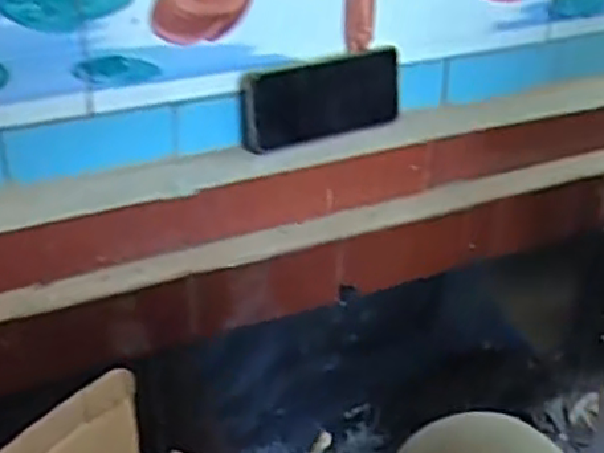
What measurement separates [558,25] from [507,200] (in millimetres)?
190

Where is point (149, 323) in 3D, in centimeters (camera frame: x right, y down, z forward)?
(-15.4, 9.8, 86.3)

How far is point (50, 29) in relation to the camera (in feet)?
2.093

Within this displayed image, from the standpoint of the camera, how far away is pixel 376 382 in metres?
1.000

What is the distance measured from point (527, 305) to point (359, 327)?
1.246ft

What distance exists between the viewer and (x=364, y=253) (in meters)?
0.823

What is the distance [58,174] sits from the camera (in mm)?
692

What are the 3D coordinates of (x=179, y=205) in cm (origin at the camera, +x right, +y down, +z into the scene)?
(-10.5, -1.8, 73.4)

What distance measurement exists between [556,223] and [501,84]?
0.534ft

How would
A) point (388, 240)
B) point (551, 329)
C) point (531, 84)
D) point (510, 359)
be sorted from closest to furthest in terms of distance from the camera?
1. point (388, 240)
2. point (531, 84)
3. point (510, 359)
4. point (551, 329)

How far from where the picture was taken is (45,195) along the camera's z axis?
0.692 meters

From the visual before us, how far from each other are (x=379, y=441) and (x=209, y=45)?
537 millimetres

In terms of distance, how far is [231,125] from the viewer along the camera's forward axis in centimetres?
75.0

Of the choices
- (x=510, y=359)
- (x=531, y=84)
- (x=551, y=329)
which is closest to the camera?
(x=531, y=84)

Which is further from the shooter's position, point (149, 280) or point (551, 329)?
point (551, 329)

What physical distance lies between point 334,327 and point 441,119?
243mm

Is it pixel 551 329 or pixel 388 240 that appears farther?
pixel 551 329

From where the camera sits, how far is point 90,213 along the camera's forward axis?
71.1 centimetres

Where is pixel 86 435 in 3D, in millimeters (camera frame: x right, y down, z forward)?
(-134, 130, 532)

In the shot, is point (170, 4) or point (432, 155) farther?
point (432, 155)

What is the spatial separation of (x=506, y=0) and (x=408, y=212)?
0.753 ft

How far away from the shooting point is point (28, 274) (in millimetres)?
709

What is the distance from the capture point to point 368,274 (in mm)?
851
